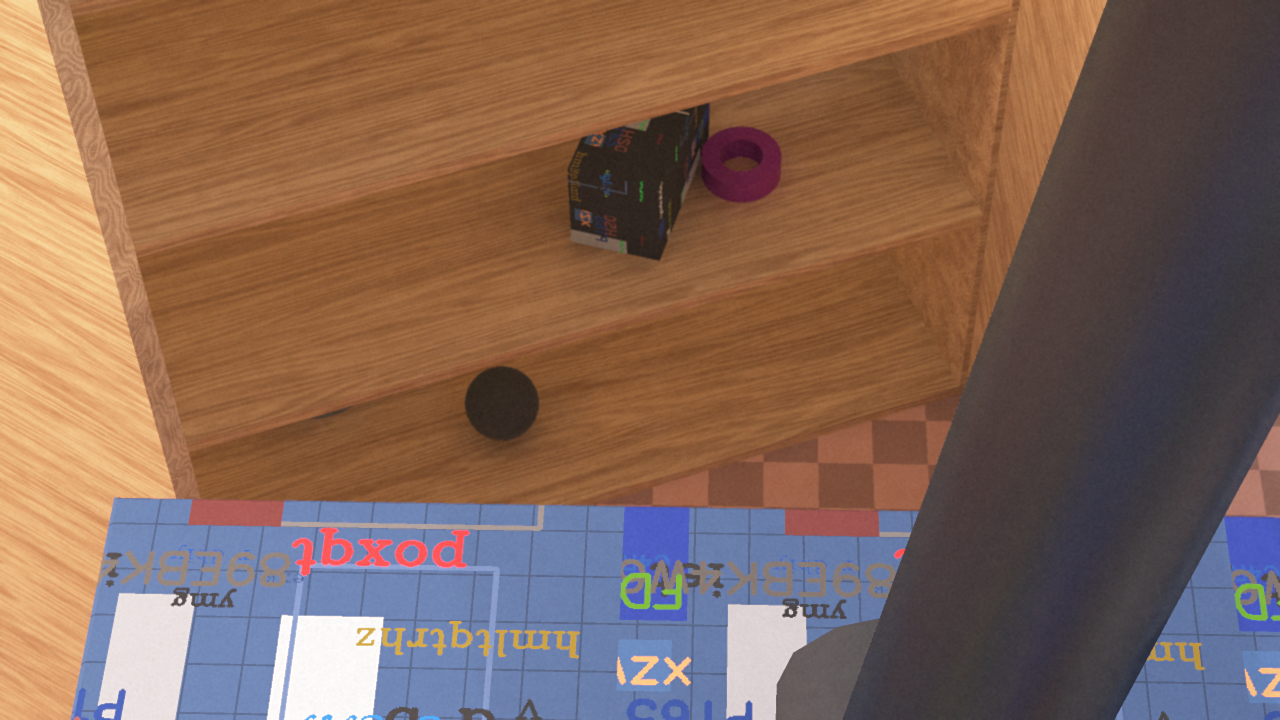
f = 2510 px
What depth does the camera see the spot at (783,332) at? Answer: 2.03 metres
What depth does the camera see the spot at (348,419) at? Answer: 1.98 metres
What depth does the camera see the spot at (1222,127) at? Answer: 0.43 metres
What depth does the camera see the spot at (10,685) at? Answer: 1.52 metres
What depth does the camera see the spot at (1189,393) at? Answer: 0.48 metres
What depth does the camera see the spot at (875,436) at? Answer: 1.97 metres
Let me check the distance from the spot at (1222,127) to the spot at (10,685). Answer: 1.21 metres
